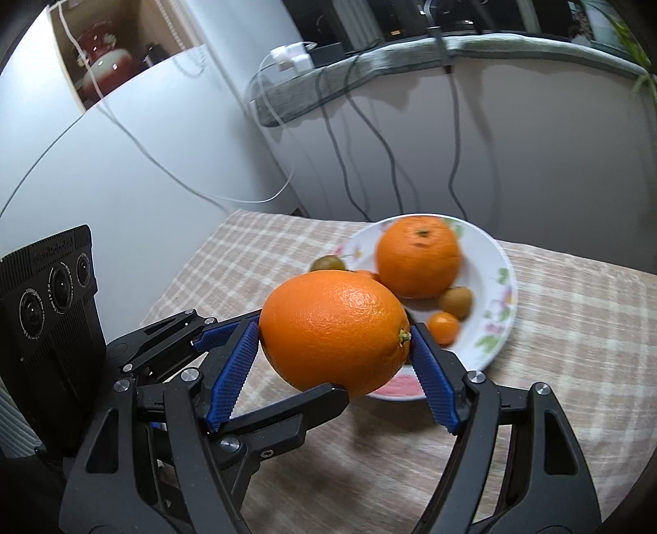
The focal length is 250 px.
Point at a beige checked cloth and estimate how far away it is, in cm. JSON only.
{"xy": [366, 471], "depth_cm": 13.2}
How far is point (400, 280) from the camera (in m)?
0.188
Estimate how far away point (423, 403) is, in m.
0.154
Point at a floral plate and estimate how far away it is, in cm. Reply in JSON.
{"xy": [487, 271], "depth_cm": 17.9}
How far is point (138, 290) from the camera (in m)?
0.390
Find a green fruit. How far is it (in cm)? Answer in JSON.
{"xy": [331, 262], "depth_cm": 21.7}
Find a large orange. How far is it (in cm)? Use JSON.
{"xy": [336, 327], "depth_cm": 9.1}
